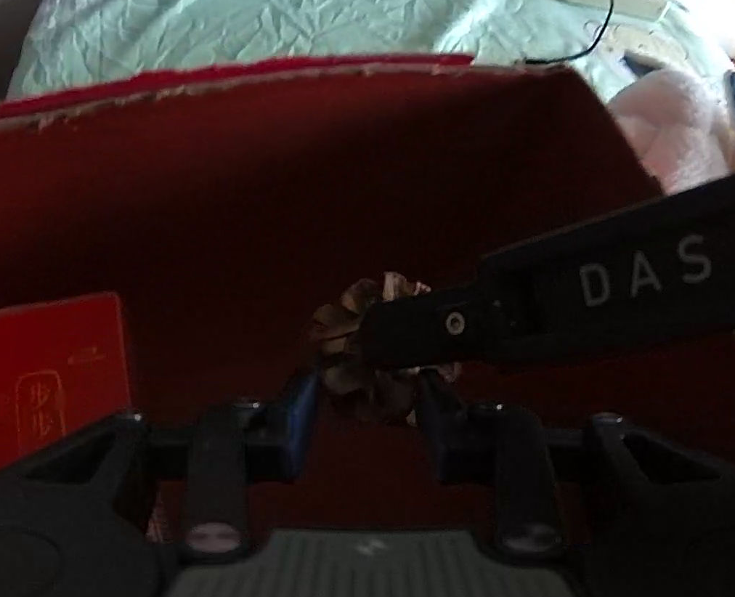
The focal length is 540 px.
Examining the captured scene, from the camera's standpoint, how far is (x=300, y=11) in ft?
1.39

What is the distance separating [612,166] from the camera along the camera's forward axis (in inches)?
8.30

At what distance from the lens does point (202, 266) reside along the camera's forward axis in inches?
10.86

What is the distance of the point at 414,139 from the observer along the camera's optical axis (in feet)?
0.77

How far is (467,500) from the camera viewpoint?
0.817 ft

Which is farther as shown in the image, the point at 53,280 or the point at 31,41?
the point at 31,41

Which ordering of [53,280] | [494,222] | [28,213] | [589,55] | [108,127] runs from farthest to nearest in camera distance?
1. [589,55]
2. [494,222]
3. [53,280]
4. [28,213]
5. [108,127]

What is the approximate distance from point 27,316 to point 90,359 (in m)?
0.04

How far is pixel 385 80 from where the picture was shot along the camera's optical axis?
198mm

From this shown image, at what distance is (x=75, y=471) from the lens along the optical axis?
0.08 m

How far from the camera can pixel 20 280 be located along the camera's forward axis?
0.24 meters

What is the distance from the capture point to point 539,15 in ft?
1.61

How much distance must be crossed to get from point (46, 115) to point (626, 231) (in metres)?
0.18

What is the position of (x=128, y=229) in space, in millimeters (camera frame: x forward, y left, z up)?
(231, 111, 30)

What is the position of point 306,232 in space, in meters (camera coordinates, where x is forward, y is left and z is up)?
(0.276, 0.031, 0.034)

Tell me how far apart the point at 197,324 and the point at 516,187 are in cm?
18.7

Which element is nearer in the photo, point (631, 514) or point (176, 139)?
point (631, 514)

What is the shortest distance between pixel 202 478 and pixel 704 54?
28.05 inches

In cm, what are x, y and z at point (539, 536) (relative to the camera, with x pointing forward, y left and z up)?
(6.3, -2.2, -3.1)

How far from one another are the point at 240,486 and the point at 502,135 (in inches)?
8.63

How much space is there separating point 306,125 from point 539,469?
0.555 ft

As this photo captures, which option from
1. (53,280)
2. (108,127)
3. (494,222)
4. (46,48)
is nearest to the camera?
(108,127)

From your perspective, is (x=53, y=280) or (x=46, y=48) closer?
(x=53, y=280)
